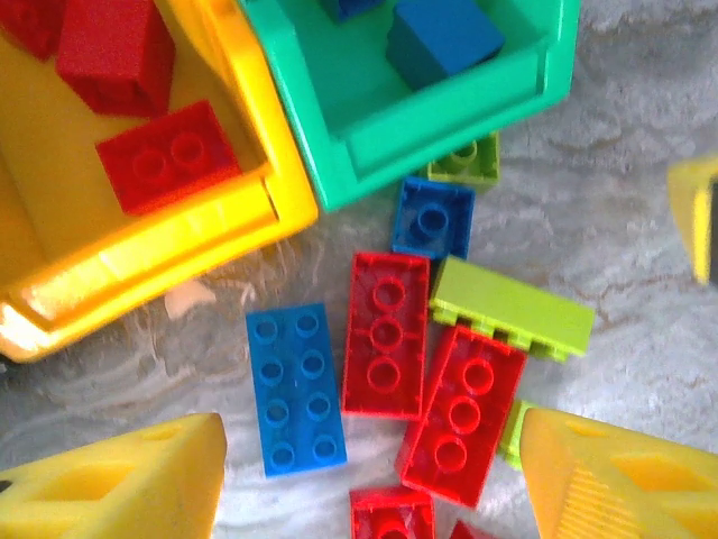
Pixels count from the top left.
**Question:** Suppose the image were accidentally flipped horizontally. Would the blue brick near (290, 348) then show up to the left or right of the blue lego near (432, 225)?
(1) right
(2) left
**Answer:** (1)

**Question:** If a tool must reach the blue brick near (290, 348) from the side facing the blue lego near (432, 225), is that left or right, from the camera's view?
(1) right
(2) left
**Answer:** (1)

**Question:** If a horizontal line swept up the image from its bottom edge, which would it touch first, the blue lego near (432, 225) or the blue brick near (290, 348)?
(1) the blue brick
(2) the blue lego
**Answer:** (1)

